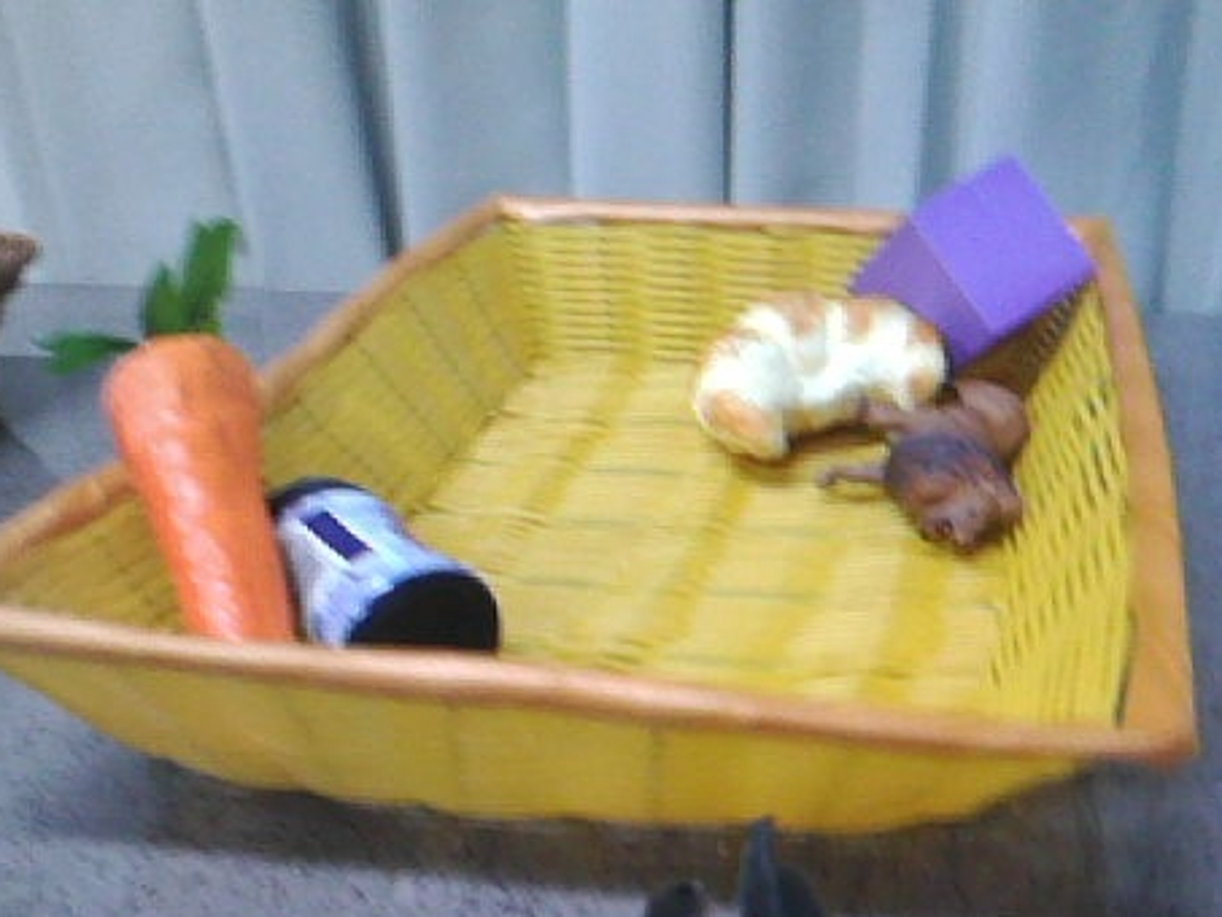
Q1. Is the breadth of the purple block smaller than 100 mm?
A1. yes

Q2. Roughly how far is the purple block @ <983, 254> from the yellow basket @ <737, 645> in the actual scene? Report lengths in mm.
A2. 202

Q3. Who's farther from the camera here, the carrot @ <182, 389> or the purple block?
A3. purple block

